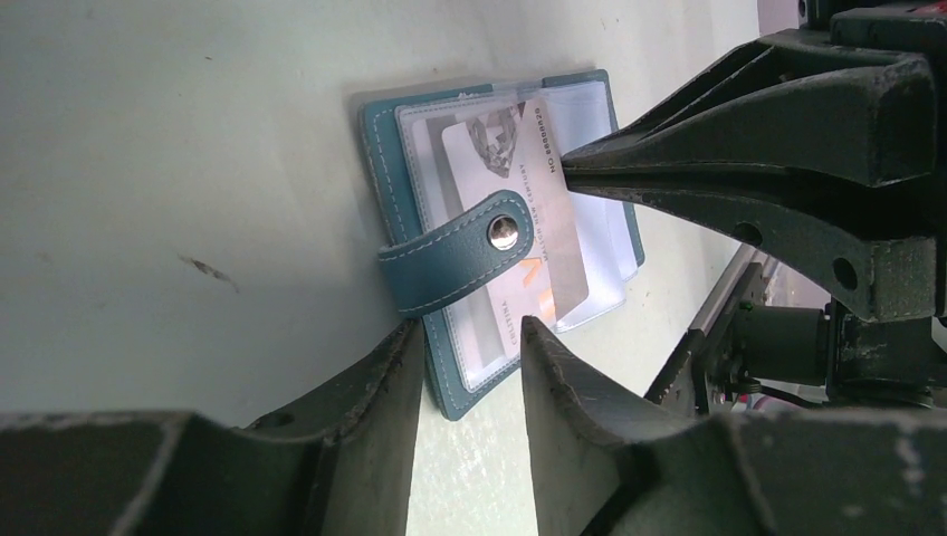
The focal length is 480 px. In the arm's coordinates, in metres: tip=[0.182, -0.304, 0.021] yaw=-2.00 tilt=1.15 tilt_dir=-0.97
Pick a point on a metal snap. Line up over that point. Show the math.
Metal snap: pixel (504, 232)
Going straight down, the gripper lands at: (448, 324)
Error right in the picture ≈ -0.003 m
Error up in the picture ≈ 0.028 m
Picture right, in the arm's axes = (cos(yaw), sin(yaw)) = (cos(-2.00), sin(-2.00)) = (-0.416, -0.909)
Picture up, in the arm's axes = (-sin(yaw), cos(yaw)) = (0.909, -0.416)
Move = error right · picture right + error up · picture up = -0.003 · (-0.416, -0.909) + 0.028 · (0.909, -0.416) = (0.027, -0.009) m
Goal = tip + move = (0.182, -0.304) + (0.027, -0.009) = (0.209, -0.313) m
Length of the move = √(0.027² + (-0.009)²) = 0.028 m
Lined up already (within 0.02 m)? 0.028 ≥ 0.02, so no
